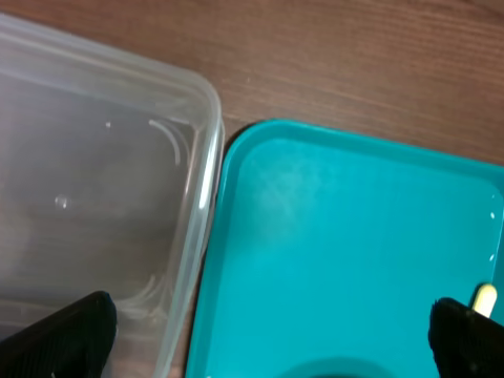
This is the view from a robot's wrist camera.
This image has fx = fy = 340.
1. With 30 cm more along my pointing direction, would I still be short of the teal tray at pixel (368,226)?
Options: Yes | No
No
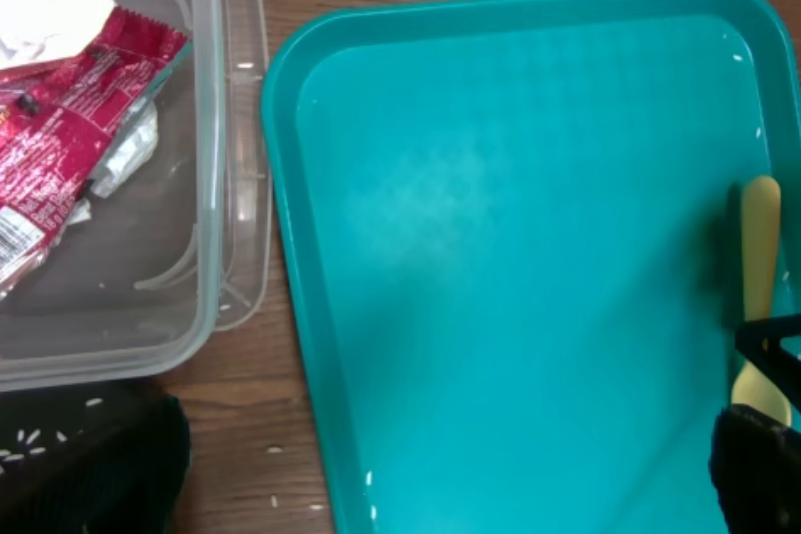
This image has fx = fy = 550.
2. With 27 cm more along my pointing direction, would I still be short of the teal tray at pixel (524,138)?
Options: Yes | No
No
